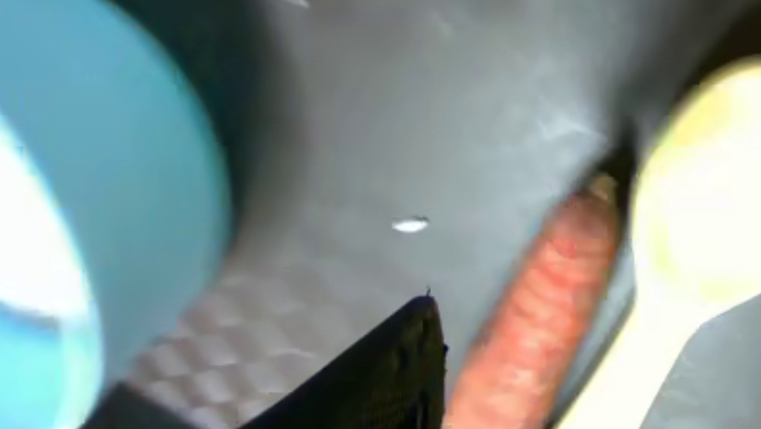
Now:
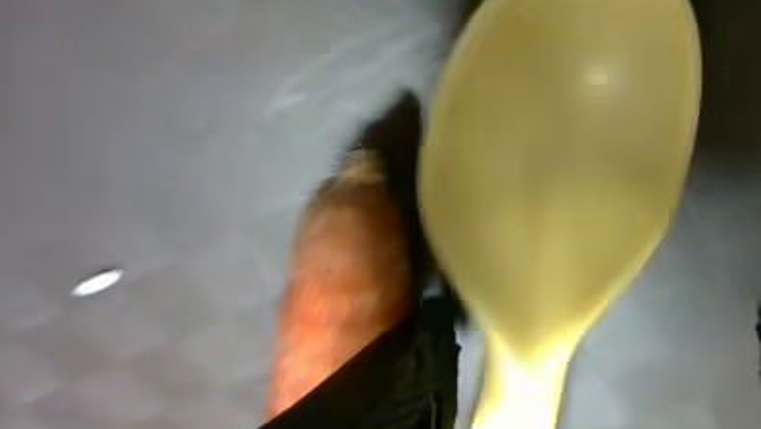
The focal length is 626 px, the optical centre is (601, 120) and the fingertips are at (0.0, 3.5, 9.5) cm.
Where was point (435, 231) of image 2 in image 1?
[636, 236]
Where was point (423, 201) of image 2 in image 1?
[633, 214]
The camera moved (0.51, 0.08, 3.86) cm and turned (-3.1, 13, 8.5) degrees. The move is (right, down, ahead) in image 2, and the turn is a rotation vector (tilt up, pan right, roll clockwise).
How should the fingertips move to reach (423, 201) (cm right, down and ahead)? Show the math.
Match in image 1: (633, 214)
Lens distortion: small
Without the rotation = (633, 214) rotated by (3.1, -13, -8.5) degrees = (502, 185)
Disparity in x = 502 - 423 = 79 px
Pixels from centre = 502 - 601 = -99 px
Depth = (focal length × move right - pixels from centre × move ahead) / disparity = (626 × 0.51 - (-99) × 3.86) / 79 = (319.26 - (-382.14)) / 79 = 701.4 / 79 = 8.9 cm
Right of the camera = (x - centre x) × depth / focal length = (423 - 601) × 8.9 / 626 = -2.5 cm
Down from the camera = (y - centre y) × depth / focal length = (201 - 120) × 8.9 / 626 = 1.2 cm
From the fingertips = (right, down, depth) - fingertips = (-2.5, 1.2, 8.9) - (0.0, 3.5, 9.5) = (-2.5, -2.3, -0.6) cm
If I closed now, would that point be between the fingertips? no
